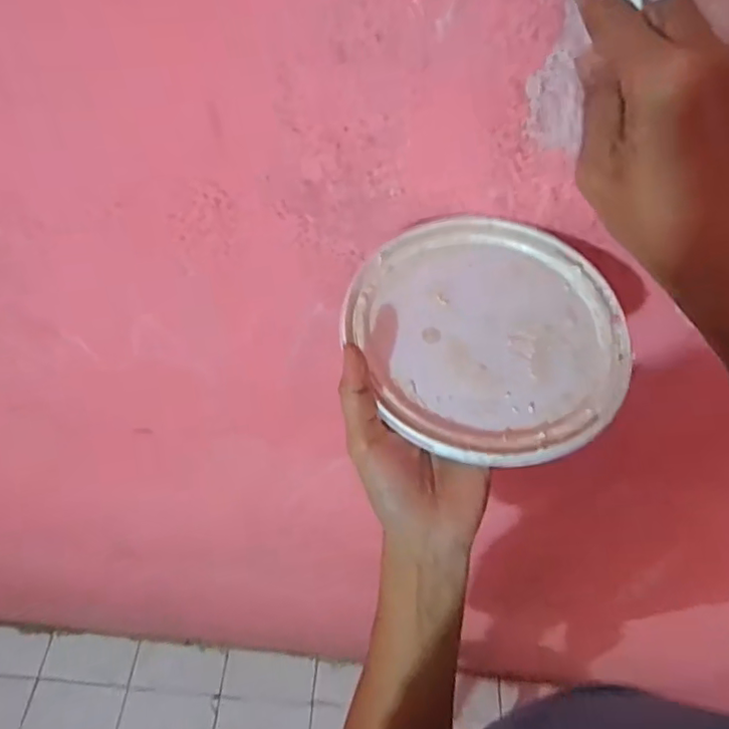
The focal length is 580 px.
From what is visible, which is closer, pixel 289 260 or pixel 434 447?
pixel 434 447

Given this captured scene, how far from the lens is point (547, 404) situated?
0.348 metres

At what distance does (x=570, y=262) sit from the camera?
1.301 ft

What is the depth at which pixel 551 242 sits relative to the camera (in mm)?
405

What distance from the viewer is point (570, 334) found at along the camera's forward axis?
0.375m

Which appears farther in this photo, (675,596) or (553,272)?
(675,596)

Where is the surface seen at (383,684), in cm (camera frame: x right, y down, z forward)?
(1.1, 19.4, 35.5)

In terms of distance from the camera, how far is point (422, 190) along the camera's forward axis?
40.3 centimetres

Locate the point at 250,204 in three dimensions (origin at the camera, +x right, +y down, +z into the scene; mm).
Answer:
(-84, -118, 432)

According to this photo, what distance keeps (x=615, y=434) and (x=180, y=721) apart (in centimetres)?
172.1

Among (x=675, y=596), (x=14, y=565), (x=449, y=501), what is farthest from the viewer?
(x=14, y=565)

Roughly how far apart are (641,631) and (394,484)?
1.606 m

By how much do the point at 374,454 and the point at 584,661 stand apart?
1.487 metres

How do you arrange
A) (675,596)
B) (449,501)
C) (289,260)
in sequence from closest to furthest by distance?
(449,501), (289,260), (675,596)

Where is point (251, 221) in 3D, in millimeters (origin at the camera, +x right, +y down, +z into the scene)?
(-86, -109, 445)

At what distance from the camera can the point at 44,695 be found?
6.452 feet

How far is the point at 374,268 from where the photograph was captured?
39.6cm

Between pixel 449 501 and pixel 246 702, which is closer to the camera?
pixel 449 501

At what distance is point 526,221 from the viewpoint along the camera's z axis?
16.26 inches

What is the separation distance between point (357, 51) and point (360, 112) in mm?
37

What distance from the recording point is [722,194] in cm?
23.4

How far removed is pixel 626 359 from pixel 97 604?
2.040 metres

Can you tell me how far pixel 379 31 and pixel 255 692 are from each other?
210.7 centimetres
